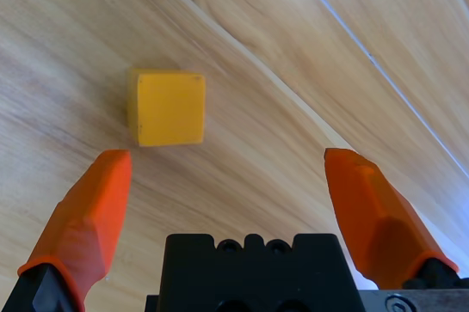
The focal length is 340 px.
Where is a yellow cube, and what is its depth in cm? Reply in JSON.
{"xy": [166, 100], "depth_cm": 18.7}
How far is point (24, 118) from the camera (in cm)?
19.9
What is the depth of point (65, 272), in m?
0.088
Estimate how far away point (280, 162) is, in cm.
27.2
